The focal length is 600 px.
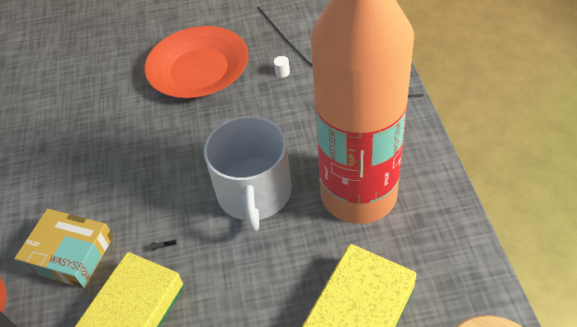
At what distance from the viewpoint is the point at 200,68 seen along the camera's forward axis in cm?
84.2

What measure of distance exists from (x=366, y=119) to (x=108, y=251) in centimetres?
33.7

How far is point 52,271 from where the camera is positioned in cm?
63.4

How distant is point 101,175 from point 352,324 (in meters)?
0.369

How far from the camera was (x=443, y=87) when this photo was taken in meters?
1.816

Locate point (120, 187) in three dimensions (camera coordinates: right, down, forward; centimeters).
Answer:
(-20.6, 2.9, 72.8)

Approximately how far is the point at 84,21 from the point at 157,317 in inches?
21.52

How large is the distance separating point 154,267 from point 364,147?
0.823 ft

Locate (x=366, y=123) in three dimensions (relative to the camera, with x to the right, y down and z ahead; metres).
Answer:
(0.070, -0.036, 0.538)

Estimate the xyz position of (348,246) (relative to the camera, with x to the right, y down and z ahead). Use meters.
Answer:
(0.061, 0.085, 0.613)

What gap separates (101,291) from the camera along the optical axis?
23.98 inches

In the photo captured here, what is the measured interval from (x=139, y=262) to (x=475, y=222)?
1.198 feet

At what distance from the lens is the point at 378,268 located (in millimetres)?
595

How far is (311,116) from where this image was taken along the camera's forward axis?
775 mm

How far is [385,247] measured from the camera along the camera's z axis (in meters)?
0.649

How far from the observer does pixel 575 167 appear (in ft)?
5.244

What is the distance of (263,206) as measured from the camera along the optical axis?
0.666 metres
